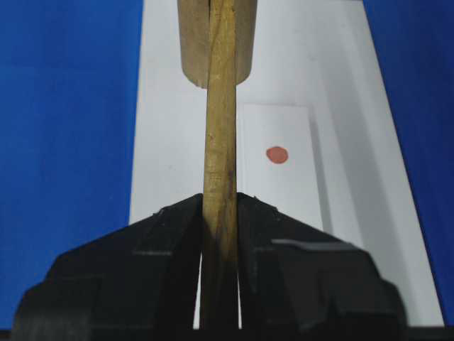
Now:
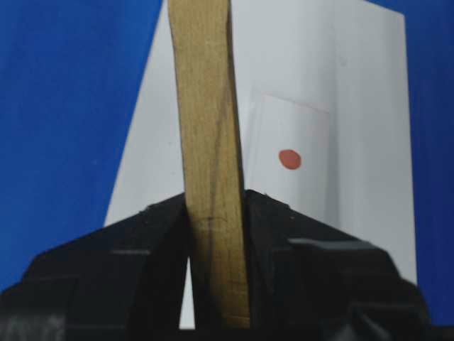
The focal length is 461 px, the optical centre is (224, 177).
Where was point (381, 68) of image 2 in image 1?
[353, 58]
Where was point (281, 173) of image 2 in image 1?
[270, 168]
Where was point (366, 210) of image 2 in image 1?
[358, 187]
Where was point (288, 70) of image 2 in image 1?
[266, 78]
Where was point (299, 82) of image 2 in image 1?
[278, 87]
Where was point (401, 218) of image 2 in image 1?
[394, 188]
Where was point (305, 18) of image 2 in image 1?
[275, 29]
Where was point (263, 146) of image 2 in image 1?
[251, 148]
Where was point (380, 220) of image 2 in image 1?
[373, 194]
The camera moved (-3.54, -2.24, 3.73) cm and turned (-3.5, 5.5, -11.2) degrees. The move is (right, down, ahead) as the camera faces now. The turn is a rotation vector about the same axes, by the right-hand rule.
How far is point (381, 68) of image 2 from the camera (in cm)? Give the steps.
Match in image 1: (353, 58)
Lens distortion: small
With the camera's turn undone = (353, 58) rotated by (3.5, -5.5, 11.2) degrees = (331, 54)
Shift in x = 331 − 381 = -50 px
Pixels from centre = 331 − 224 = 107 px
Depth = (focal length × move right − pixels from centre × move ahead) / shift = (461 × (-3.54) − 107 × 3.73) / (-50) = (-1631.94 − 399.11) / (-50) = -2031.05 / (-50) = 40.6 cm
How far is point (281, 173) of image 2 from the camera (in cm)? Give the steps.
Match in image 1: (270, 168)
Lens distortion: small
With the camera's turn undone = (270, 168) rotated by (3.5, -5.5, 11.2) degrees = (230, 145)
Shift in x = 230 − 281 = -51 px
Pixels from centre = 230 − 224 = 6 px
Depth = (focal length × move right − pixels from centre × move ahead) / shift = (461 × (-3.54) − 6 × 3.73) / (-51) = (-1631.94 − 22.38) / (-51) = -1654.32 / (-51) = 32.4 cm
